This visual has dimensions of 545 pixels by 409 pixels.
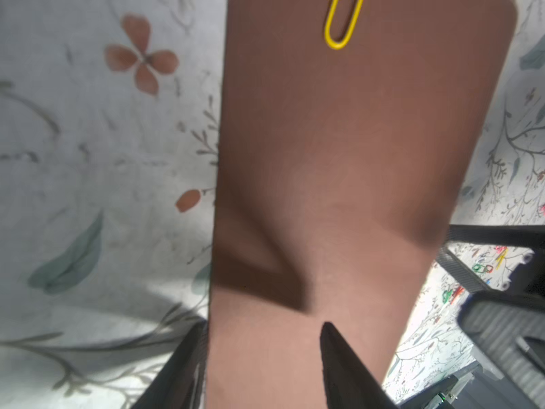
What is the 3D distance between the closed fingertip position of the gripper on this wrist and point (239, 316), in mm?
12

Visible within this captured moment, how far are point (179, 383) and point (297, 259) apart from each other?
60 mm

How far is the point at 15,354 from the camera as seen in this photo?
63 millimetres

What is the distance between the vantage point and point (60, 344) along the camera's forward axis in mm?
69

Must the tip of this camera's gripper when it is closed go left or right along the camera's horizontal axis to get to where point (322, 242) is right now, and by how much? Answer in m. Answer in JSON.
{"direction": "right", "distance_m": 0.027}

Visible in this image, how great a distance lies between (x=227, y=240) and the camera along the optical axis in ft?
0.274

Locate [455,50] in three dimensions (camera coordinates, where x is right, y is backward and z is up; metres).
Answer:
(0.078, -0.102, 0.061)

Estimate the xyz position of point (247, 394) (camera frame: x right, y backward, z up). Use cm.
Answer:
(-1.4, -12.7, -9.9)

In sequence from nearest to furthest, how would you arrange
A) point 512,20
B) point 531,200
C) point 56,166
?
point 56,166
point 512,20
point 531,200

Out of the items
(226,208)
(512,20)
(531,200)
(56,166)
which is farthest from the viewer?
(531,200)

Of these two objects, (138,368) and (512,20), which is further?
(512,20)

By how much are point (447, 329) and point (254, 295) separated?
31.9 cm

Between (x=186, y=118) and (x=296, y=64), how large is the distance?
0.121 feet

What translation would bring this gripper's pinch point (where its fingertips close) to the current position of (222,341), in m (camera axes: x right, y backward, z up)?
(-0.018, -0.006, -0.007)

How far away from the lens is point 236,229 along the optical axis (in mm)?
83

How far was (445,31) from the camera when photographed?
3.74 inches

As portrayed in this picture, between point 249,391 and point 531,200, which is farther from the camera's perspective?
point 531,200

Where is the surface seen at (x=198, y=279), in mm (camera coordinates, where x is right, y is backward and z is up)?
(-28, -85, -26)

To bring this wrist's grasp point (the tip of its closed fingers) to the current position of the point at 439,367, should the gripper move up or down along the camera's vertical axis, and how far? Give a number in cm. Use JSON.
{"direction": "down", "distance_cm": 18.8}

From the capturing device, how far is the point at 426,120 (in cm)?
10.9

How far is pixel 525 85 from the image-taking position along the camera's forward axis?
147 mm

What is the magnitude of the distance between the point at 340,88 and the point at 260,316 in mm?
94

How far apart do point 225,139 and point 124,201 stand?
0.033m

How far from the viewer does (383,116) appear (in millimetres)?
95

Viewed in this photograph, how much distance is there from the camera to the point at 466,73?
0.111m

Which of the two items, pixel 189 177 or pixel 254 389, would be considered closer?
pixel 189 177

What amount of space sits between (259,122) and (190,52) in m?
0.025
